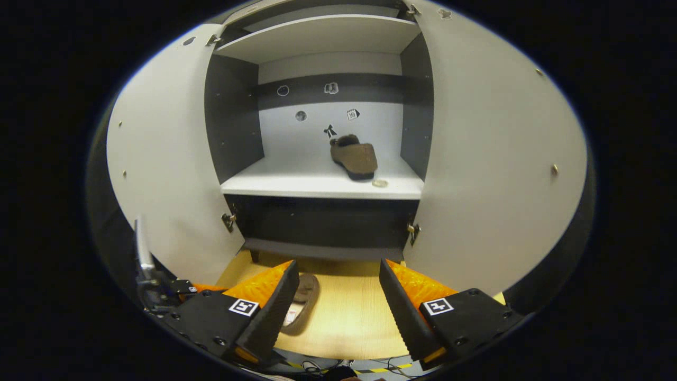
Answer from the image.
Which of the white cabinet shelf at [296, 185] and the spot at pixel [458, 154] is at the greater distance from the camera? The white cabinet shelf at [296, 185]
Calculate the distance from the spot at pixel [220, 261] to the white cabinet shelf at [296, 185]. Around 12.0 inches
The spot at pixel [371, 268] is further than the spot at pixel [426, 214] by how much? Around 7.8 inches
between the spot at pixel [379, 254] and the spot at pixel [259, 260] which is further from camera The spot at pixel [259, 260]
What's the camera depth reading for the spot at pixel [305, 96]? Around 18.2 inches
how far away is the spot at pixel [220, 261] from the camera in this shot Around 12.5 inches
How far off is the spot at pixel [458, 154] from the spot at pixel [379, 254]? Around 12.8 inches
